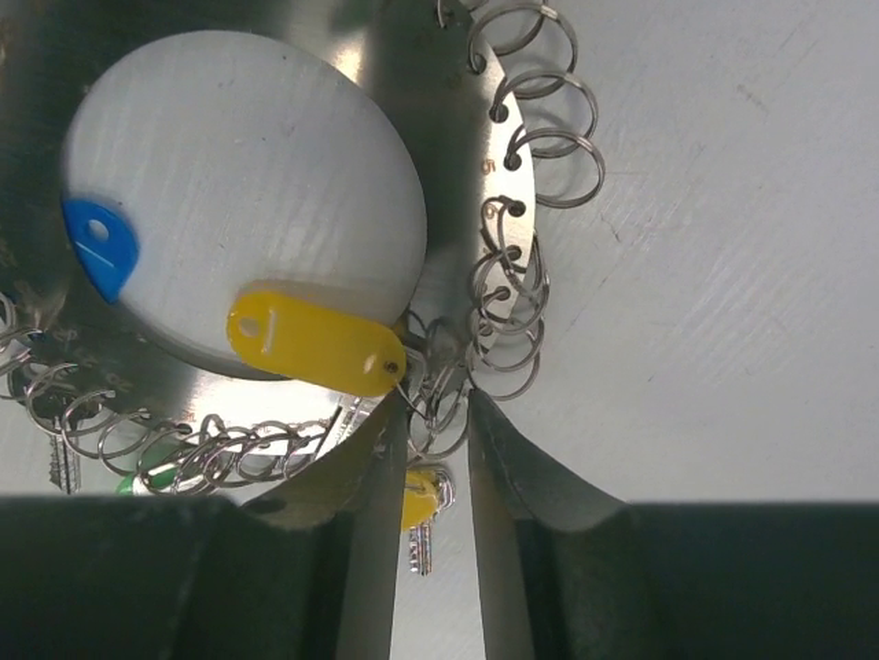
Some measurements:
After rotating the image 180 degrees, would the blue tag at 102,237 be shown higher than the yellow key at 419,495?
a: no b: yes
a: no
Suppose the picture is reflected across a vertical line. Would the yellow key at 419,495 then sit to the right or left of the blue tag at 102,237?
a: right b: left
b: left
Would telling the robot to swing its gripper leftward in the camera frame send it toward it or away from it, with respect to the blue tag at 102,237?
a: away from it b: toward it
b: toward it
Suppose a robot must pull the yellow-tagged key at 291,337, not push it, so it lines up with the image centre. Which side of the yellow-tagged key at 291,337 should the gripper hold, right or left?
a: left b: right
b: right
Printing this photo line by line beginning at the top, would the yellow key at 419,495 start printing earlier than the blue tag at 102,237?
a: yes b: no
b: no
